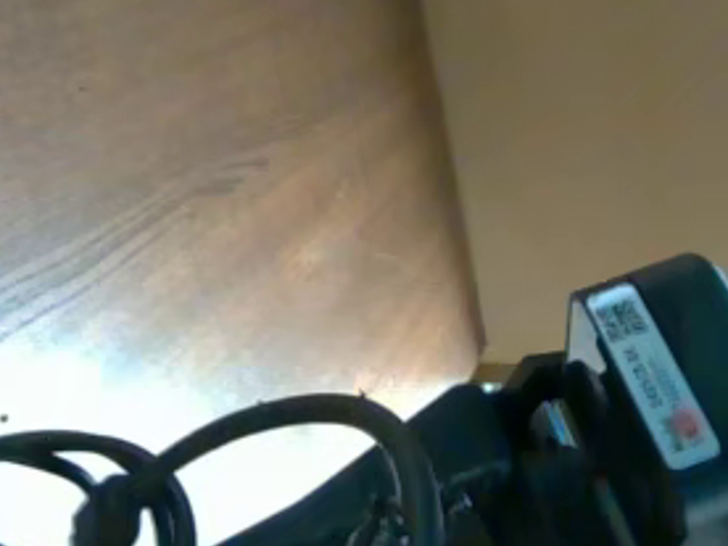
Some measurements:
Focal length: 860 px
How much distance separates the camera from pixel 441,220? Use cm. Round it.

Looks like 93cm.

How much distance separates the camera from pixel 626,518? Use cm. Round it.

Looks like 16cm.

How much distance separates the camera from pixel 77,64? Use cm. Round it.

Looks like 47cm.

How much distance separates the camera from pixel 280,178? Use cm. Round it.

Looks like 65cm.

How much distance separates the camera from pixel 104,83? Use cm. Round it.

Looks like 48cm.

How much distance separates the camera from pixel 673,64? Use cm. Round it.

Looks like 82cm.

